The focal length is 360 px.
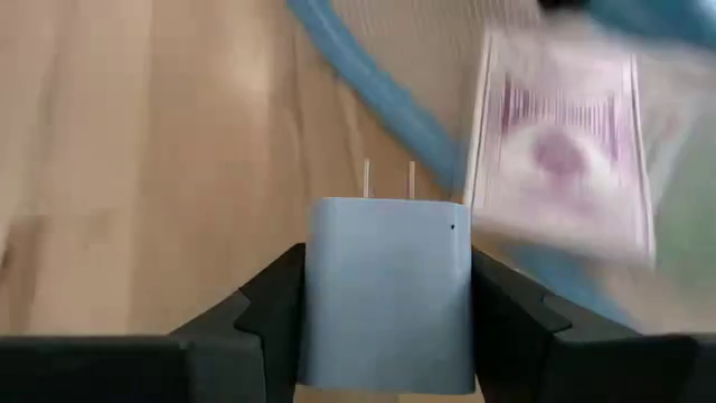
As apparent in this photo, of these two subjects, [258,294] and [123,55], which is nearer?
[258,294]

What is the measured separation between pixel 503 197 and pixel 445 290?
7.8 cm

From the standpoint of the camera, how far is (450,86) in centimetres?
17.1

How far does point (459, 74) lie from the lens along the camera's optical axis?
6.86 inches

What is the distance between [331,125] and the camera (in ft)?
0.526

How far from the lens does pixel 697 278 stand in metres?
0.140

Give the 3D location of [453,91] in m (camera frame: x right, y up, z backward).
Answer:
(0.046, 0.052, -0.170)

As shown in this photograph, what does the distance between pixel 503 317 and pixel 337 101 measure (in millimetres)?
122

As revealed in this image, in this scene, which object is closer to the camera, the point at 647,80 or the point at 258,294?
the point at 258,294

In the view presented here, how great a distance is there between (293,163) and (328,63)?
2.23 inches

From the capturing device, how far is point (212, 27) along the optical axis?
180 millimetres

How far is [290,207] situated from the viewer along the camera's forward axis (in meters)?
0.145

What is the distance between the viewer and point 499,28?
0.184 metres

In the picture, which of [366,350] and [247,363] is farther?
[366,350]

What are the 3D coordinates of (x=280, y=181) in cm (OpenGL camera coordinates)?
(-3.1, 0.9, -14.9)

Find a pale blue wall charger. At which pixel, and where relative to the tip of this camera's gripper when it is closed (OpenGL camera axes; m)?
[386,293], offset (-0.004, -0.002, 0.028)

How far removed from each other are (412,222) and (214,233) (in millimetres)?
87

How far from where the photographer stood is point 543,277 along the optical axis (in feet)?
0.451
